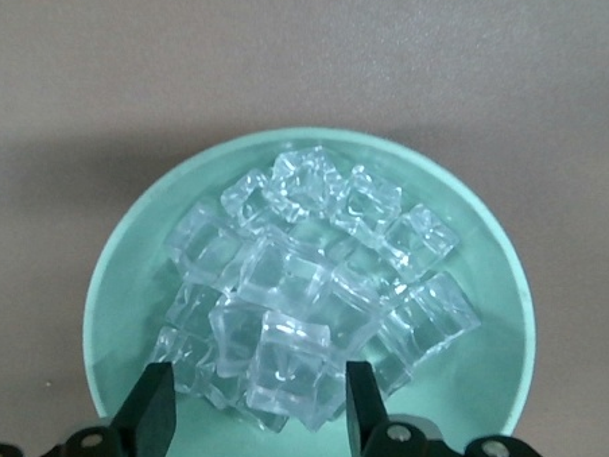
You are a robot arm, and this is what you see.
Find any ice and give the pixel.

x=310, y=283

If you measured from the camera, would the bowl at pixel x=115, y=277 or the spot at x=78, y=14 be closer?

bowl at pixel x=115, y=277

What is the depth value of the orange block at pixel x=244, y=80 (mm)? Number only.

not in this picture

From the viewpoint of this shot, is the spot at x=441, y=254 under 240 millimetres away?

yes

